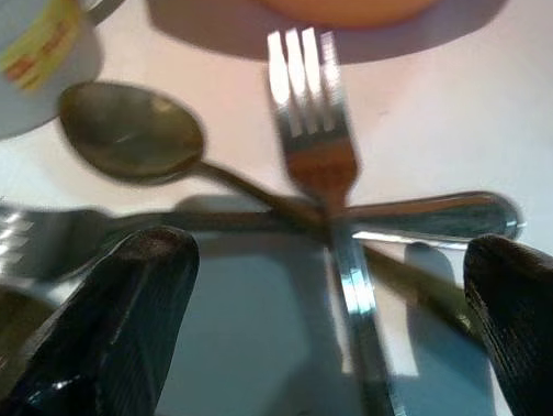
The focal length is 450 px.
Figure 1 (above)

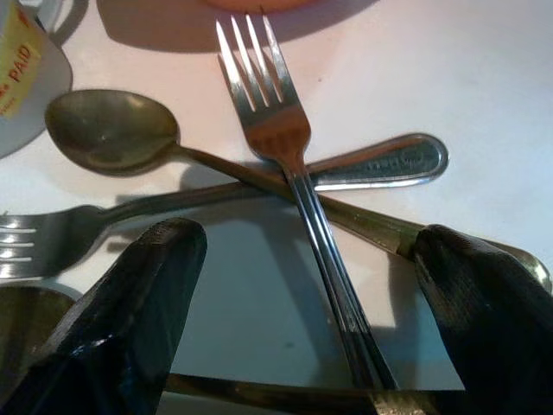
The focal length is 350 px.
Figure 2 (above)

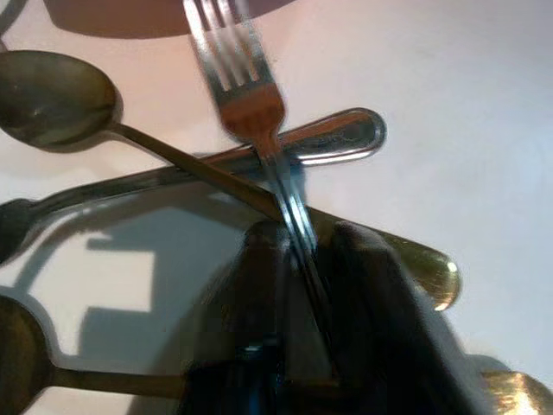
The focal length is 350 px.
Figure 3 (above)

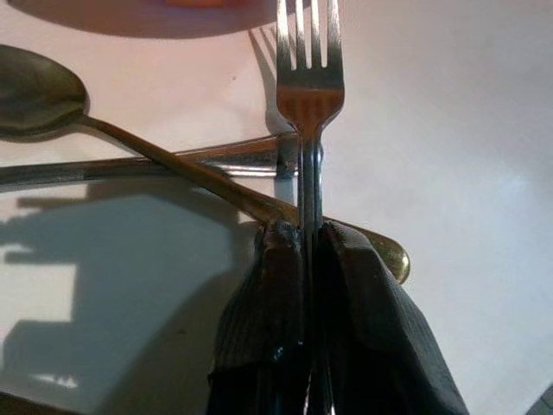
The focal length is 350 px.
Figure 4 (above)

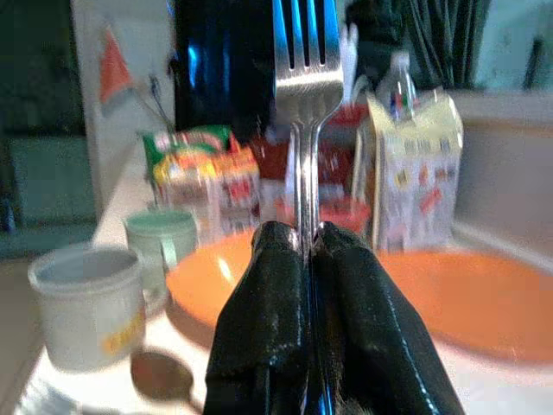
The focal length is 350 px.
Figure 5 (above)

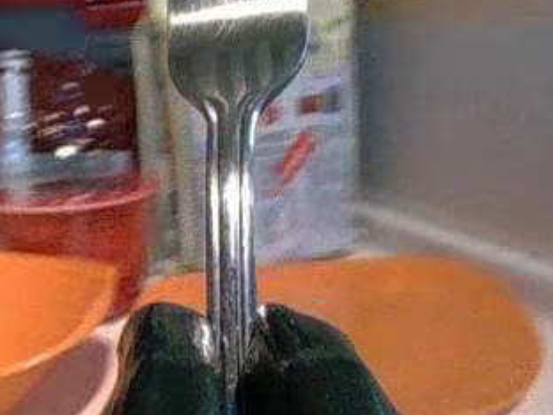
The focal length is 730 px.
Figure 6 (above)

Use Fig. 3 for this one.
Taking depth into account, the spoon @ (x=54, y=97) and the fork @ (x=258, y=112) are 0.07 m apart.
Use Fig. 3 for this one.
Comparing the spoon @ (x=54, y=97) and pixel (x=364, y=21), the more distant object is pixel (x=364, y=21).
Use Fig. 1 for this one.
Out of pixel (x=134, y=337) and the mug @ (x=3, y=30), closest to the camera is pixel (x=134, y=337).
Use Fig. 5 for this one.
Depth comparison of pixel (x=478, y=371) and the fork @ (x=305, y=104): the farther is pixel (x=478, y=371).
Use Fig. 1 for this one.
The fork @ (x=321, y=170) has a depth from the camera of 0.15 m.
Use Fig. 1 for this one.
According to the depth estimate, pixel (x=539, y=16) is 0.19 m from the camera.
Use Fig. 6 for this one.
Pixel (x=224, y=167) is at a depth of 0.12 m.
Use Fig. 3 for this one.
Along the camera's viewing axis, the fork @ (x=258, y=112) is 0.13 m out.
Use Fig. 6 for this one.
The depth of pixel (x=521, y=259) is 0.46 m.
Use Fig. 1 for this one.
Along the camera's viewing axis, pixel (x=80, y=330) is 0.06 m out.
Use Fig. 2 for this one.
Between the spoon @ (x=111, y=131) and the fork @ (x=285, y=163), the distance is 0.07 m.
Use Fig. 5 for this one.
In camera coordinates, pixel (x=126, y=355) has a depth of 0.29 m.
